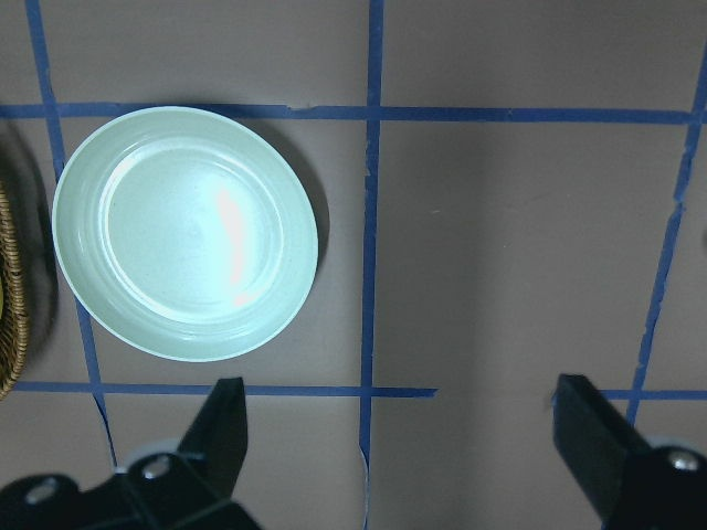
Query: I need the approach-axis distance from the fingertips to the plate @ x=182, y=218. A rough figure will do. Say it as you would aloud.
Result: Twenty-five centimetres
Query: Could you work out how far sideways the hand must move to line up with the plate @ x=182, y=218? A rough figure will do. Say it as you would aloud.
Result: Left by sixteen centimetres
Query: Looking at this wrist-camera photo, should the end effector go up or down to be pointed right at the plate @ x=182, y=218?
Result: Up
